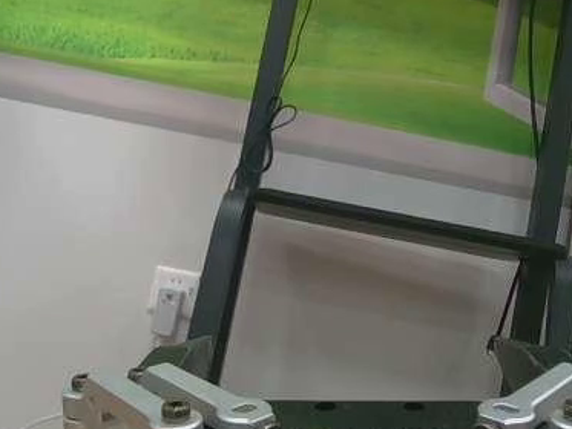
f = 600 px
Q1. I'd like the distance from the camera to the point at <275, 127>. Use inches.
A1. ~46.0 in

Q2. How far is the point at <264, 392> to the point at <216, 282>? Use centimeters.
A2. ~34.9 cm

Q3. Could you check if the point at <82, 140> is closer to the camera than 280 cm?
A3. yes

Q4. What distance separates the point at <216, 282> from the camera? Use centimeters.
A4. ~88.7 cm

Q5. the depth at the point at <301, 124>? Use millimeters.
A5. ~1169 mm

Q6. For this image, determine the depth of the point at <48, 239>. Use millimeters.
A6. ~1156 mm

